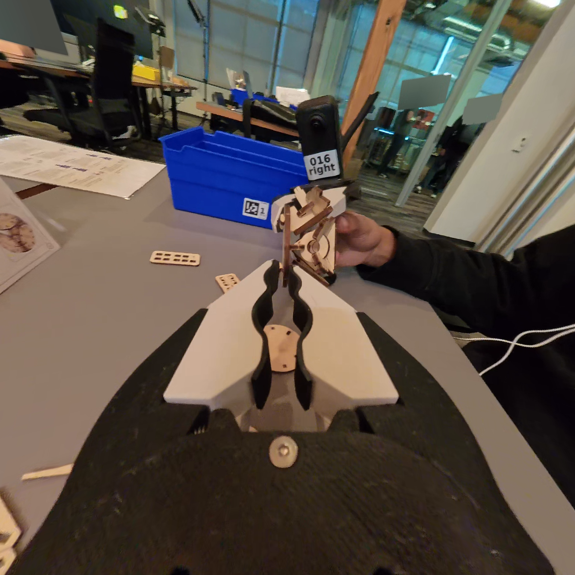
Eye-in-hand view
<question>camera to the blue bin at (224, 174) distance pls
Measure in meters.</question>
<answer>0.362 meters.</answer>
<question>Between the grey table at (109, 311) and the blue bin at (224, 174), how far is it? Measure in meters.</question>
<answer>0.248 meters.</answer>
<question>Guess how far the grey table at (109, 311) is from the lens. Measure in meters.</question>
<answer>0.217 meters.</answer>
<question>What's the camera depth reading for the spot at pixel (556, 338)? Measure in meters.</question>
<answer>0.251 meters.</answer>
<question>What distance is there between the spot at pixel (148, 176) and the round disc at (281, 348)? Measure in meters.</question>
<answer>0.476 meters.</answer>
<question>What distance is the stick at (46, 471) from the camera at? Measure in meters.</question>
<answer>0.126 meters.</answer>
<question>Find the depth of the round disc at (281, 348). Measure in meters.</question>
<answer>0.226 meters.</answer>
